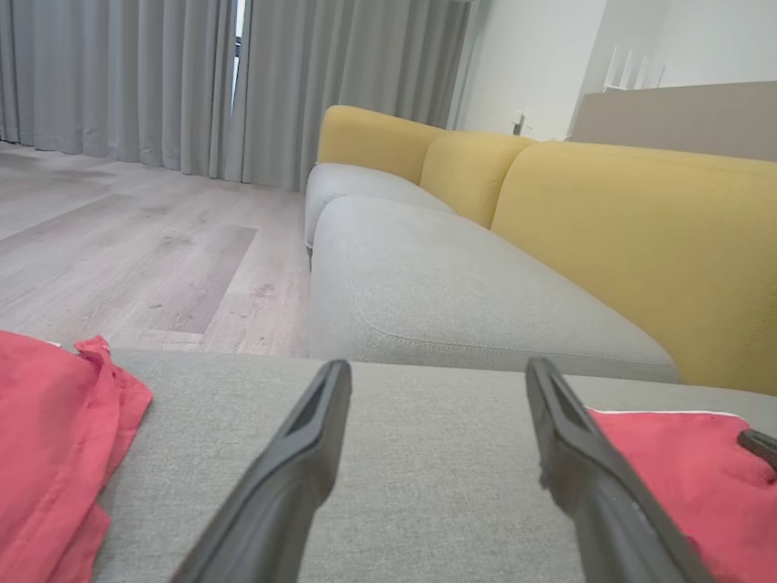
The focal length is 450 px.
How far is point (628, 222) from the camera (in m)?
0.959
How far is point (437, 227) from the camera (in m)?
1.157
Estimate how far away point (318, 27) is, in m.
2.944
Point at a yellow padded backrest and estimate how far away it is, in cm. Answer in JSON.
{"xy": [746, 254], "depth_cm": 69.9}
